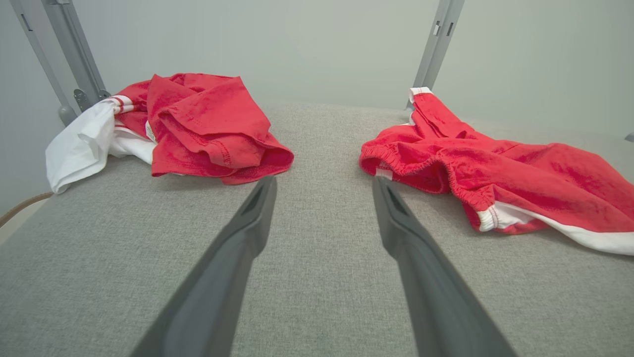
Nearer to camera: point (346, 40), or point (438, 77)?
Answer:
Point (346, 40)
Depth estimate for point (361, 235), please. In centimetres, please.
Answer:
About 21.4 cm
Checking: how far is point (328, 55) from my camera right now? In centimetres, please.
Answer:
About 68.1 cm
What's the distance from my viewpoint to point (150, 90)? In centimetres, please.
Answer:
About 25.6 cm
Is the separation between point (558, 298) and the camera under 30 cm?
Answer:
Yes
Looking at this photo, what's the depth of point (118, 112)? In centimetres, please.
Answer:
About 26.0 cm
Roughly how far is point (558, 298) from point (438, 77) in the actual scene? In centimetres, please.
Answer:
About 73.3 cm
